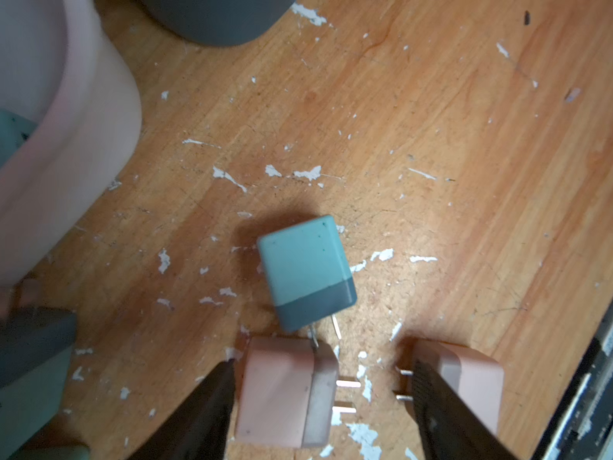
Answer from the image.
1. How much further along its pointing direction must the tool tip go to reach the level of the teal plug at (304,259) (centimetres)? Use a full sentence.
The forward distance from the fingertips along the gripper's axis to the teal plug at (304,259) is 4.2 centimetres.
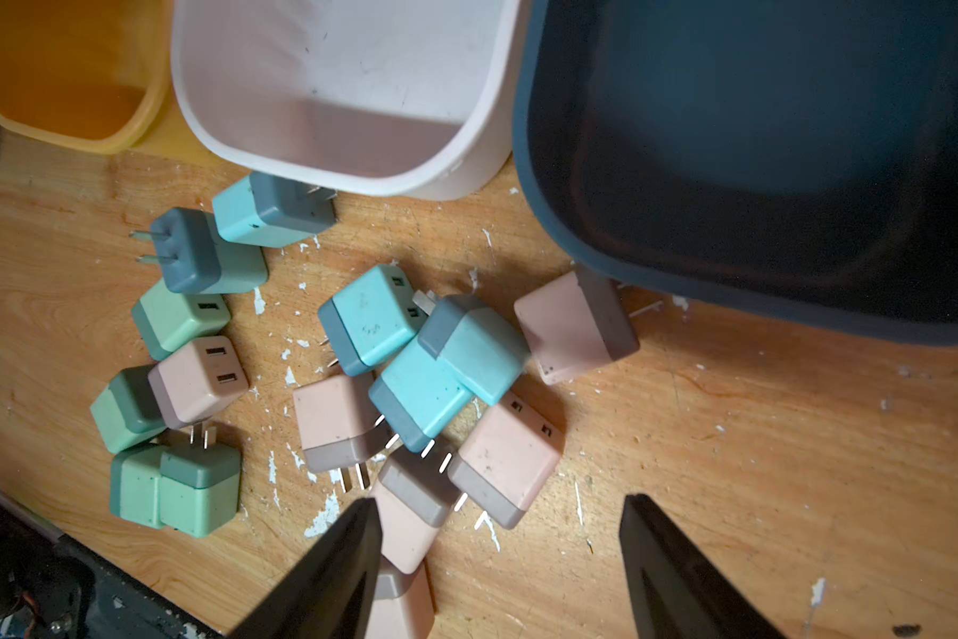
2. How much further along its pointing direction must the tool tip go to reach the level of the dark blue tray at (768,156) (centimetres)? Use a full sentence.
The forward distance from the fingertips along the gripper's axis to the dark blue tray at (768,156) is 10.5 centimetres.
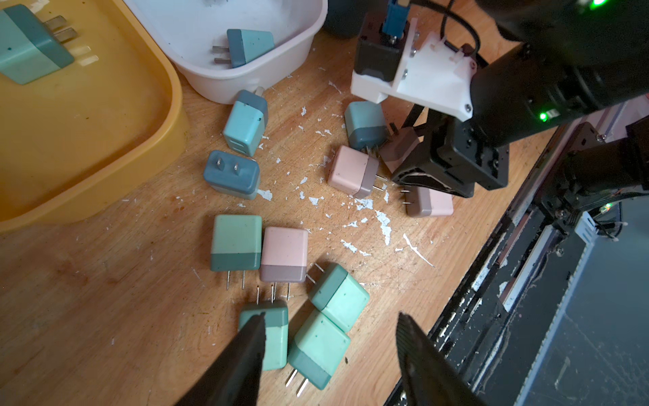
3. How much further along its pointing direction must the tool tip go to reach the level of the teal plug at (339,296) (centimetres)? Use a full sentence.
The forward distance from the fingertips along the gripper's axis to the teal plug at (339,296) is 8.5 centimetres.
